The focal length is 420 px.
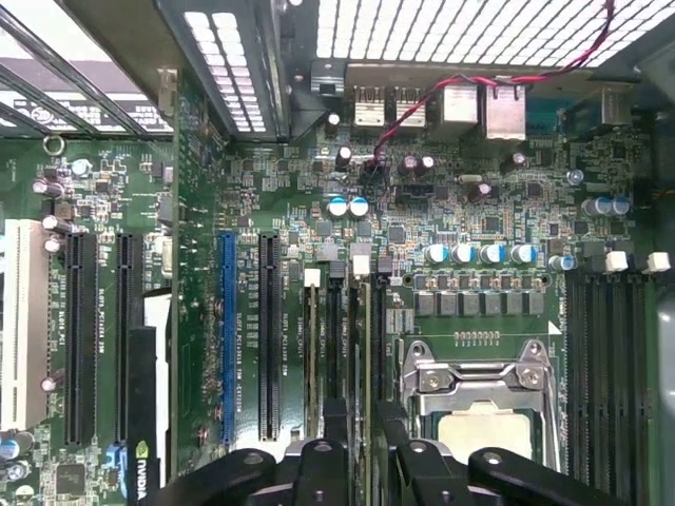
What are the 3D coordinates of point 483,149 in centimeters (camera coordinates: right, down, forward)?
(6.5, -4.8, 18.3)

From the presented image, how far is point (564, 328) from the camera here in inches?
7.80

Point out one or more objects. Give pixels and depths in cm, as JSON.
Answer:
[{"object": "processor socket", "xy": [480, 405], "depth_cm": 18.8}]

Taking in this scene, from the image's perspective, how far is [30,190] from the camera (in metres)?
0.183

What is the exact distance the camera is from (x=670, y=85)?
5.96 inches

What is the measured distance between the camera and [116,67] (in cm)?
12.5

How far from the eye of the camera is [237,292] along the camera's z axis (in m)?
0.189

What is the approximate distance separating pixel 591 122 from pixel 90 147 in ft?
0.737

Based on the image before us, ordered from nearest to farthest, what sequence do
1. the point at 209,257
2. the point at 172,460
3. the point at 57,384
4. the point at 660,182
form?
the point at 172,460
the point at 209,257
the point at 57,384
the point at 660,182

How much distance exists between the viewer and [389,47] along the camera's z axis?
148 millimetres

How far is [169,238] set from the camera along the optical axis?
0.404 ft

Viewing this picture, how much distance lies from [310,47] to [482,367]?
152mm

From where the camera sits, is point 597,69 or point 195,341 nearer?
point 195,341

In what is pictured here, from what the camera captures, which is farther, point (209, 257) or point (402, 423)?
point (209, 257)

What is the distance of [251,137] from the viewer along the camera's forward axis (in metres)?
0.185

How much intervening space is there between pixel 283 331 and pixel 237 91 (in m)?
0.102

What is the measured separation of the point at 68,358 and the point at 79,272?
3.7 centimetres

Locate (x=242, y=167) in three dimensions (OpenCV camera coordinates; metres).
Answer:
(-0.043, -0.042, 0.191)
